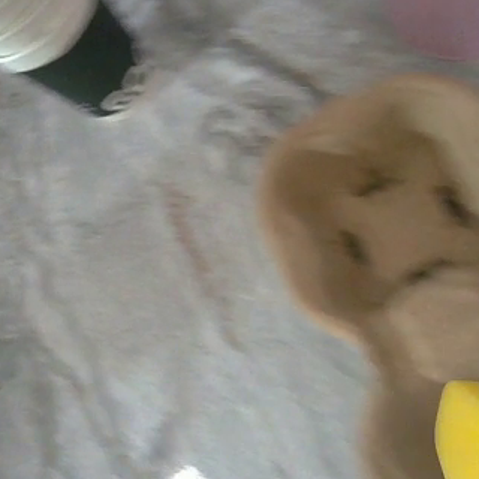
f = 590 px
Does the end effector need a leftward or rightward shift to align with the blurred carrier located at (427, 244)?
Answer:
Right
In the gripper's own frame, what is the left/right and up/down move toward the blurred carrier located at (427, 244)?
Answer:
Right by 101 millimetres / down by 63 millimetres
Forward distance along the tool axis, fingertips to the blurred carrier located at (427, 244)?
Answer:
160 millimetres
